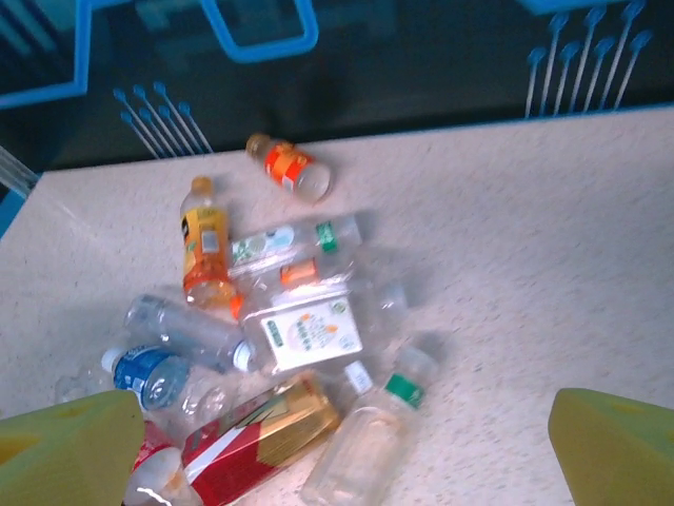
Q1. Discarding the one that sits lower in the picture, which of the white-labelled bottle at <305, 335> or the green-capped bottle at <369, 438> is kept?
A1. the white-labelled bottle

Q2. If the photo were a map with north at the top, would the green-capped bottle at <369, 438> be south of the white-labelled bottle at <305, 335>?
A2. yes

